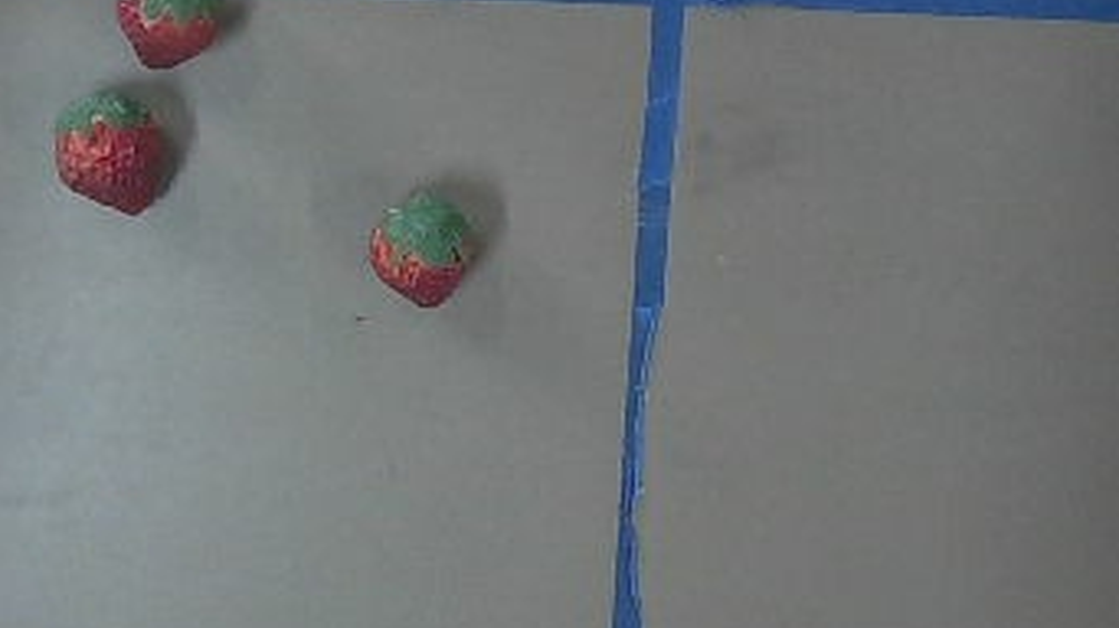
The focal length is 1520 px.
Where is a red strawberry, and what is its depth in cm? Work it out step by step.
Pixel: (168, 1)
Edges: (119, 9), (217, 9)
Size in pixels = 217 - 119 = 98 px
Real size ≈ 2.8 cm
Depth = focal length × real size / size in pixels = 1520 × 2.8 / 98 = 43.4 cm
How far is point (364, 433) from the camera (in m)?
0.498
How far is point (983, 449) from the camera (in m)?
0.497
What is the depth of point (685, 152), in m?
0.481
